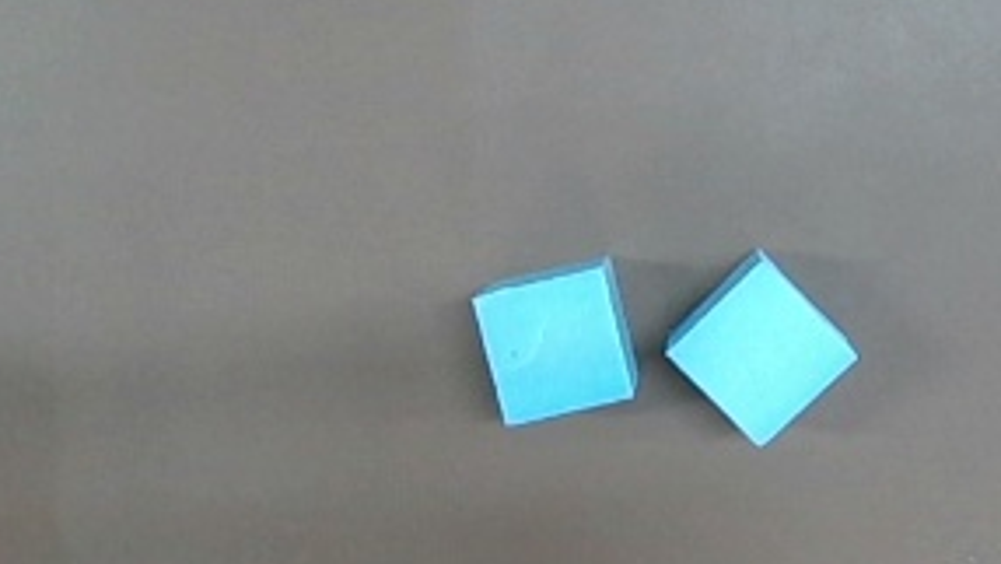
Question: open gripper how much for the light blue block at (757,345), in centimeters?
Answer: 6.4

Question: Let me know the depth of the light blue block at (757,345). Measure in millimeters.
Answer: 600

